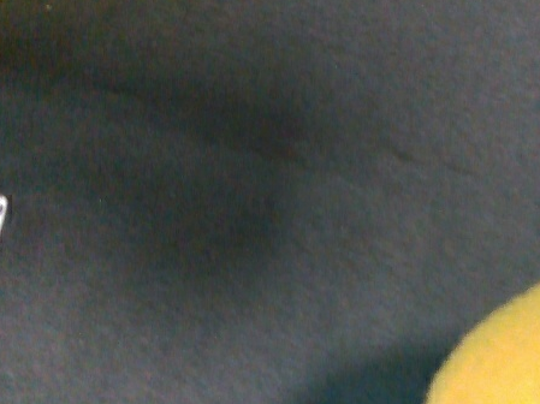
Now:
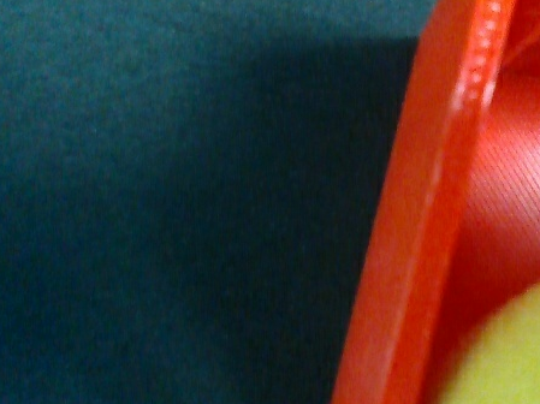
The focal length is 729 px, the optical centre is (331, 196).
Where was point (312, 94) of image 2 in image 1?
out of view
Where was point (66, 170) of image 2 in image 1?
out of view
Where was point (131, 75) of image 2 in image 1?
out of view
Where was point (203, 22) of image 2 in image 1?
out of view
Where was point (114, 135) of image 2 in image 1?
out of view
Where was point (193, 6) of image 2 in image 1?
out of view
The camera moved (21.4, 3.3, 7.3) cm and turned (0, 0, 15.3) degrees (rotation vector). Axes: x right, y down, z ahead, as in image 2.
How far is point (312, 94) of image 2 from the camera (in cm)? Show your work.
In image 1: out of view, so can't triangulate
Estimated depth ≈ 14.4 cm
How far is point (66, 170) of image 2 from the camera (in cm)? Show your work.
In image 1: out of view, so can't triangulate
Estimated depth ≈ 14.5 cm
